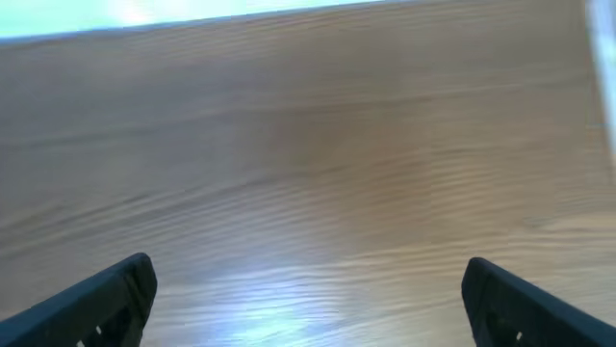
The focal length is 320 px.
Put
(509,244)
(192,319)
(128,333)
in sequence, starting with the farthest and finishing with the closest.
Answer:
1. (509,244)
2. (192,319)
3. (128,333)

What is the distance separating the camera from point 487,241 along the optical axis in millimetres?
420

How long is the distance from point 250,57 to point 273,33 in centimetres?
5.5

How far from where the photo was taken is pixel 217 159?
0.432 meters

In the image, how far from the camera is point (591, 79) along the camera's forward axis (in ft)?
1.611

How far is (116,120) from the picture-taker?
44.0cm

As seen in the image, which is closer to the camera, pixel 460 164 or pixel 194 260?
pixel 194 260

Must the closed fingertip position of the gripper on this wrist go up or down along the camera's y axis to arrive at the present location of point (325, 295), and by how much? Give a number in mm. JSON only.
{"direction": "down", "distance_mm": 117}

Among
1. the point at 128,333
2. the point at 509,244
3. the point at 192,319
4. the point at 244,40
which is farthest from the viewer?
the point at 244,40

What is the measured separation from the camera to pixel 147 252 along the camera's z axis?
39.8 centimetres

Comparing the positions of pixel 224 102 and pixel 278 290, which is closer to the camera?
pixel 278 290

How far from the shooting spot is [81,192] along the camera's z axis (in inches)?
16.26

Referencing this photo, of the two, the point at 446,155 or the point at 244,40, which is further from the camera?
the point at 244,40

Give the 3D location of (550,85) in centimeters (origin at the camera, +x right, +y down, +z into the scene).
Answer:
(37.8, -14.2, 48.5)

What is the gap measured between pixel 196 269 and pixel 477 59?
51.4cm

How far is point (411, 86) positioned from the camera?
18.61 inches

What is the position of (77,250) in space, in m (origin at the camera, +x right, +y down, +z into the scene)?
(-0.290, 0.093, 0.395)

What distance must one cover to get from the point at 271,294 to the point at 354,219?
14.2 centimetres

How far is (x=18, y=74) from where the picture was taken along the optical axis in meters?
0.449

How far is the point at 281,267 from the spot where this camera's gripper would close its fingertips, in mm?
313

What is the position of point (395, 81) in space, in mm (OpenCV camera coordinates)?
(133, -143, 473)

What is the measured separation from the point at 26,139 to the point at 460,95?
2.035ft

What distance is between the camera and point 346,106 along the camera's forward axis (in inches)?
18.12

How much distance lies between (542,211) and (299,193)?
338 millimetres

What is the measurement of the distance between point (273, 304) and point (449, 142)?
1.079ft

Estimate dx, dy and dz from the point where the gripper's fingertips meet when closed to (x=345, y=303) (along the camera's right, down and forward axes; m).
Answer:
(0.048, 0.127, 0.293)

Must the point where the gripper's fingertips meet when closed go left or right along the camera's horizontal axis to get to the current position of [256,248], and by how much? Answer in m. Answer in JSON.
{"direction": "left", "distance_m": 0.064}
